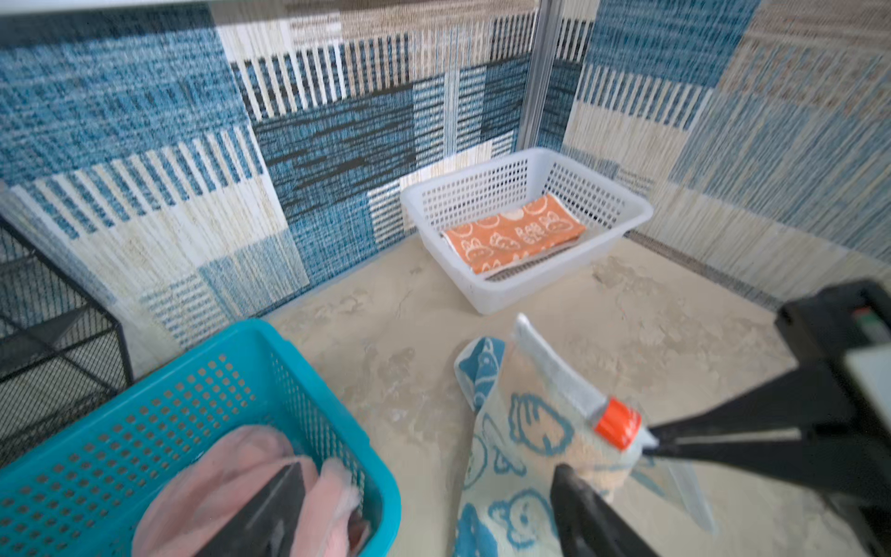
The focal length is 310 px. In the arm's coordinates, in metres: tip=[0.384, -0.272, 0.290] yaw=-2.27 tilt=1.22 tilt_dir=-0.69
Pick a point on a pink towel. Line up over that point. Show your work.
Pink towel: at (190, 530)
Going straight down, the gripper lands at: (432, 539)
Gap right in the image ≈ -0.184 m
Gap up in the image ≈ 0.000 m
Image right, in the arm's axes = (cos(yaw), sin(yaw)) = (cos(-2.27), sin(-2.27)) = (-0.644, -0.765)
Image up, in the arm's axes = (-sin(yaw), cos(yaw)) = (0.765, -0.644)
Move = gap right · image right + gap up · image up = -0.184 · (-0.644, -0.765) + 0.000 · (0.765, -0.644) = (0.118, 0.141) m
Target = tip + move = (0.384, -0.272) + (0.118, 0.141) = (0.502, -0.131) m
Length of the move = √(0.118² + 0.141²) = 0.184 m
Already lined up (within 0.02 m)? 0.184 ≥ 0.02, so no
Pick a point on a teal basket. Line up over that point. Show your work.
Teal basket: at (79, 492)
Going straight down, the gripper lands at: (432, 539)
Gap right in the image ≈ -0.321 m
Gap up in the image ≈ 0.029 m
Image right, in the arm's axes = (cos(yaw), sin(yaw)) = (cos(-2.27), sin(-2.27)) = (-0.644, -0.765)
Image up, in the arm's axes = (-sin(yaw), cos(yaw)) = (0.765, -0.644)
Move = gap right · image right + gap up · image up = -0.321 · (-0.644, -0.765) + 0.029 · (0.765, -0.644) = (0.229, 0.227) m
Target = tip + move = (0.384, -0.272) + (0.229, 0.227) = (0.613, -0.045) m
Length of the move = √(0.229² + 0.227²) = 0.322 m
Already lined up (within 0.02 m)? 0.322 ≥ 0.02, so no
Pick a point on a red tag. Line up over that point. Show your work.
Red tag: at (617, 426)
Going straight down, the gripper lands at: (432, 539)
Gap right in the image ≈ 0.091 m
Gap up in the image ≈ 0.023 m
Image right, in the arm's axes = (cos(yaw), sin(yaw)) = (cos(-2.27), sin(-2.27)) = (-0.644, -0.765)
Image up, in the arm's axes = (-sin(yaw), cos(yaw)) = (0.765, -0.644)
Move = gap right · image right + gap up · image up = 0.091 · (-0.644, -0.765) + 0.023 · (0.765, -0.644) = (-0.041, -0.084) m
Target = tip + move = (0.384, -0.272) + (-0.041, -0.084) = (0.343, -0.356) m
Length of the move = √((-0.041)² + (-0.084)²) = 0.093 m
Already lined up (within 0.02 m)? 0.093 ≥ 0.02, so no
